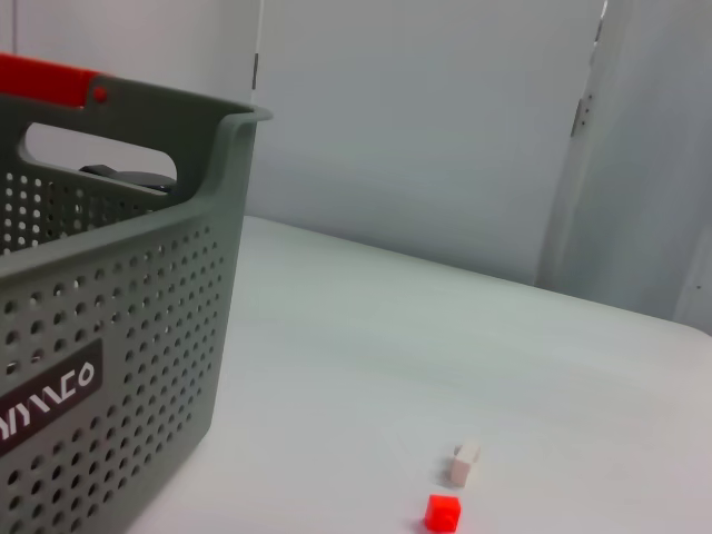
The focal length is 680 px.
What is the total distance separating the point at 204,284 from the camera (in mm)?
330

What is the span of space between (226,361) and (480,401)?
7.53 inches

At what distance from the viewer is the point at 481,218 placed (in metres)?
0.856

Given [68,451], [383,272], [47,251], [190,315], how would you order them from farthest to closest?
[383,272] > [190,315] > [68,451] > [47,251]

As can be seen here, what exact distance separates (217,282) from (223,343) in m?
0.048

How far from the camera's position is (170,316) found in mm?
302

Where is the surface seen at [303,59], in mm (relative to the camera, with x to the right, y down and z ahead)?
(-56, -263, 842)

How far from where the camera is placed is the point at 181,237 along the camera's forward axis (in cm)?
29.4

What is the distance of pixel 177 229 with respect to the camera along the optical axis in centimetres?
28.7

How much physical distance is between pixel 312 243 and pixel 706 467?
498mm

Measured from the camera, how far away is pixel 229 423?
42.5 cm

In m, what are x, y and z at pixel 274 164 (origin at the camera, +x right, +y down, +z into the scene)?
(-0.098, -0.142, 0.890)

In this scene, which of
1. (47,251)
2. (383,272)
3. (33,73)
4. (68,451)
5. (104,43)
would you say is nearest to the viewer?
(47,251)

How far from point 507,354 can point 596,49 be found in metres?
0.396

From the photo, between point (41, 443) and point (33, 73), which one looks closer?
point (41, 443)

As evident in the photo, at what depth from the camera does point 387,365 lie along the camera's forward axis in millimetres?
539

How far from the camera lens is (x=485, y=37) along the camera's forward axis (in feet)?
2.595

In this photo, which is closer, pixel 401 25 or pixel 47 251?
pixel 47 251

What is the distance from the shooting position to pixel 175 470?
356 mm

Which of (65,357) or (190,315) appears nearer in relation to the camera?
(65,357)

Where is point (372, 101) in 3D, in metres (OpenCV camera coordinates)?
(0.029, -0.210, 0.840)

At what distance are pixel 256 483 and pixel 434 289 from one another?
405 mm

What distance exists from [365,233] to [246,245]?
7.08 inches
